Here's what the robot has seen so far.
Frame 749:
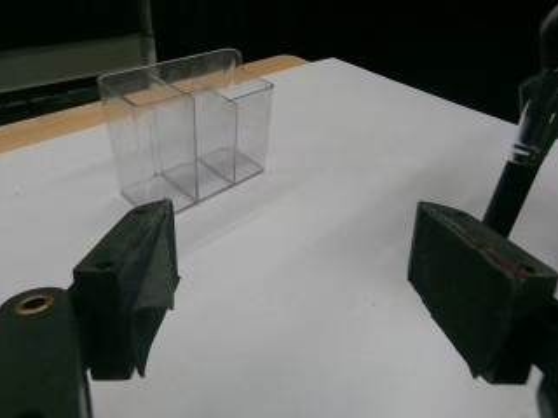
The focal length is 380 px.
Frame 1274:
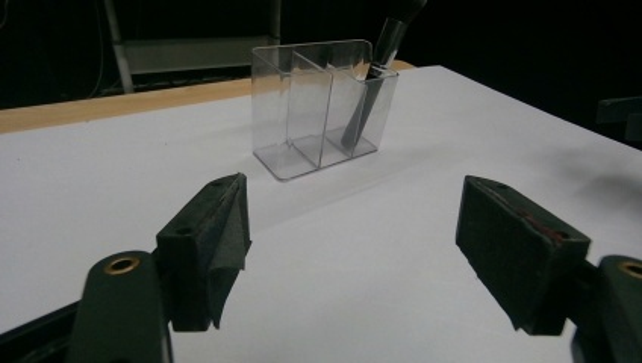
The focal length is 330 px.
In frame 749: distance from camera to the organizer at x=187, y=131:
10.7 inches
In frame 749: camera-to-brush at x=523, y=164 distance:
8.5 inches
